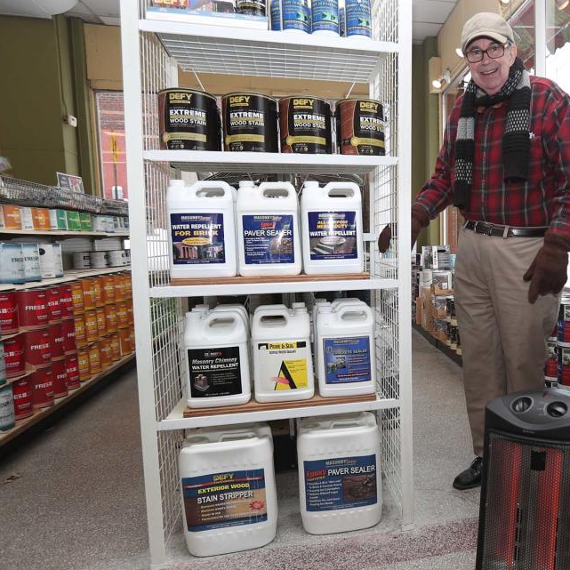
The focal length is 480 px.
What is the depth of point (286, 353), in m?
1.65
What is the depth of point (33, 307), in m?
2.69
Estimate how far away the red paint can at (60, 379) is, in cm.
297.3
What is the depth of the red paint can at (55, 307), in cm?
288.7
